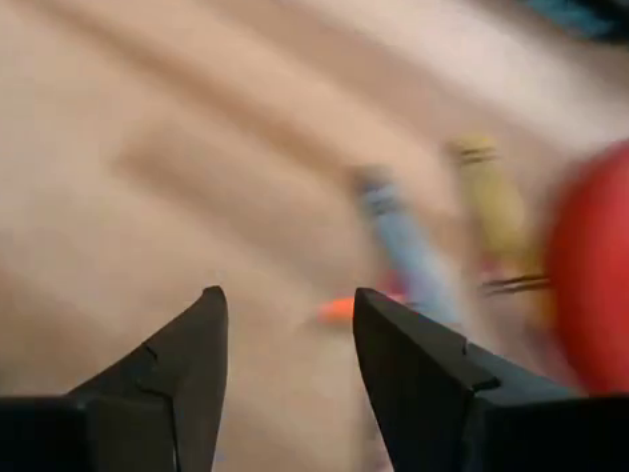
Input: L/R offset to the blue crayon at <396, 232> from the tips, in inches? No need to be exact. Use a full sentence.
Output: I need to move sideways to line up with the blue crayon at <396, 232>, and the move is 2 inches right.
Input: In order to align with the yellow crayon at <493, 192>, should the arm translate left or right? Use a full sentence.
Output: From the hand's current position, the yellow crayon at <493, 192> is to the right.
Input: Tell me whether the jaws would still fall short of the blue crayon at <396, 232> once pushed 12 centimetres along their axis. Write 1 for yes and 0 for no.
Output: 0
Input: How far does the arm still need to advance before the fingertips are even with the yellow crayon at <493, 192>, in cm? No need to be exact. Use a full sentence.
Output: Along the tool axis, the yellow crayon at <493, 192> sits beyond the tool tip by 10 centimetres.
